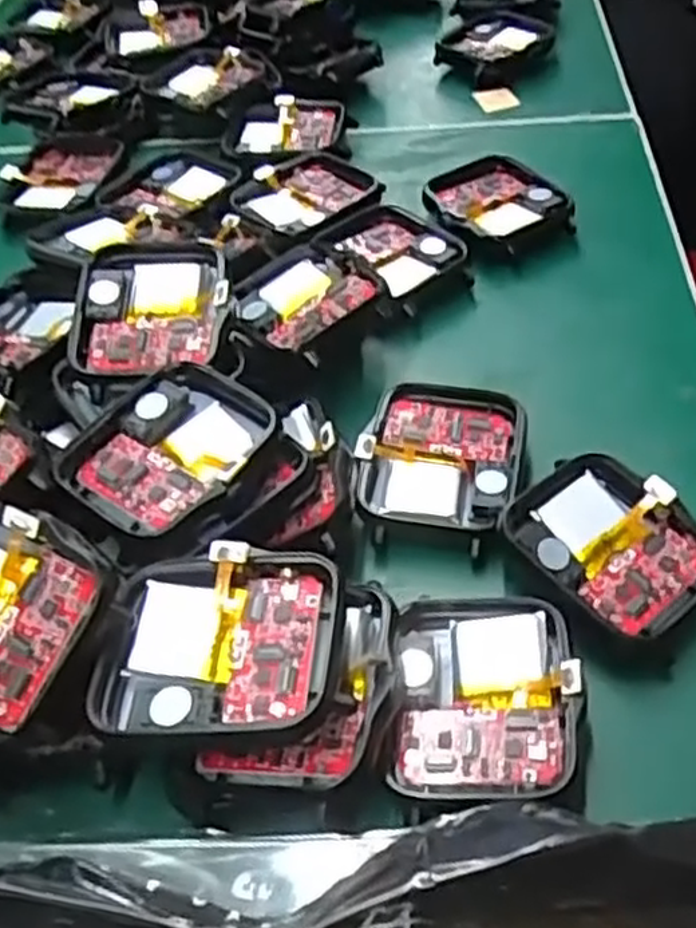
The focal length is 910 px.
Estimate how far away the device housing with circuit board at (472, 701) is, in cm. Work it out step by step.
Edges: (481, 599), (481, 801)
Actual size ≈ 3.8 cm
Apparent size = 801 − 599 = 202 px
Depth = focal length × actual size ÷ apparent size = 910 × 3.8 ÷ 202 = 17.1 cm
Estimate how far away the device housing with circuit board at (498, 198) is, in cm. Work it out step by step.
Edges: (432, 214), (561, 189)
Actual size ≈ 4.2 cm
Apparent size = √((561 − 432)² + (214 − 189)²) = 131 px
Depth = focal length × actual size ÷ apparent size = 910 × 4.2 ÷ 131 = 29.2 cm
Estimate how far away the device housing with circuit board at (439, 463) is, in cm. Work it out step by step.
Edges: (475, 388), (475, 564)
Actual size ≈ 4.2 cm
Apparent size = 564 − 388 = 176 px
Depth = focal length × actual size ÷ apparent size = 910 × 4.2 ÷ 176 = 21.7 cm
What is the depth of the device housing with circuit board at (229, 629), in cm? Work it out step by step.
Edges: (102, 641), (340, 641)
Actual size ≈ 4.3 cm
Apparent size = 340 − 102 = 238 px
Depth = focal length × actual size ÷ apparent size = 910 × 4.3 ÷ 238 = 16.4 cm
